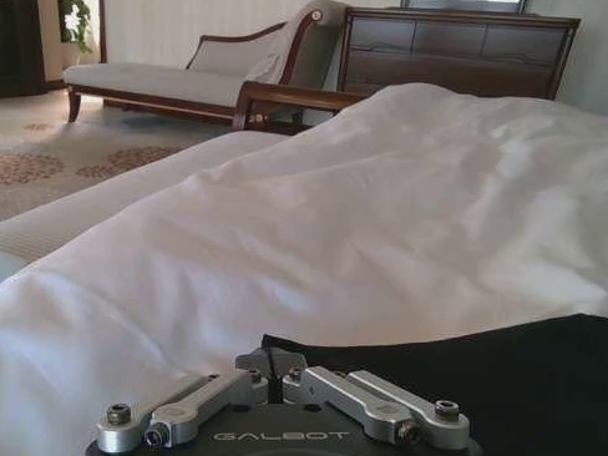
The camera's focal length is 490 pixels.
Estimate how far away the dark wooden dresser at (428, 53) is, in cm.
237.6
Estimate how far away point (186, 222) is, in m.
0.331
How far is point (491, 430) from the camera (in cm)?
20.9
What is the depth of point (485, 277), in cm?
36.2
